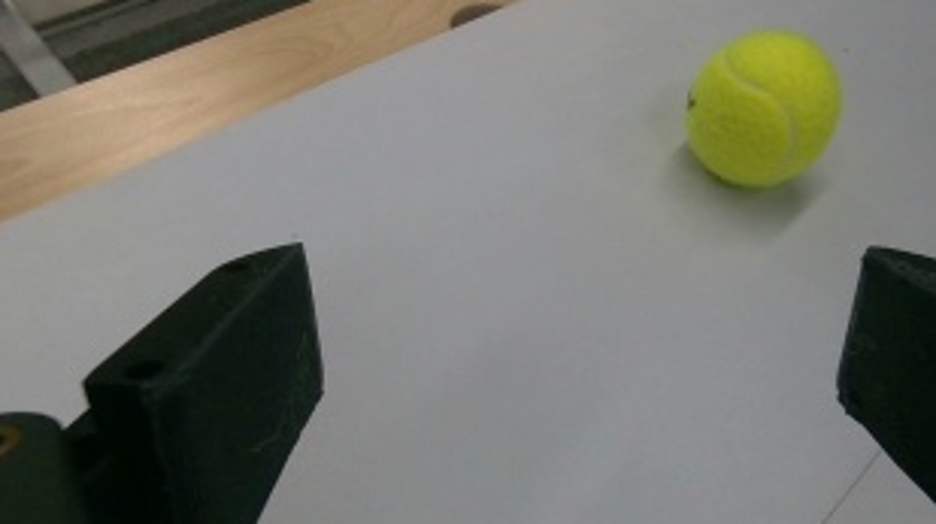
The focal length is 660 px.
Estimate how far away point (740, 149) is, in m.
0.28
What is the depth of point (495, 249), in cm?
27.8
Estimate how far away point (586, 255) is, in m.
0.28
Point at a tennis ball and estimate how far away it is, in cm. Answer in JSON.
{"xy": [764, 104], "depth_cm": 27.0}
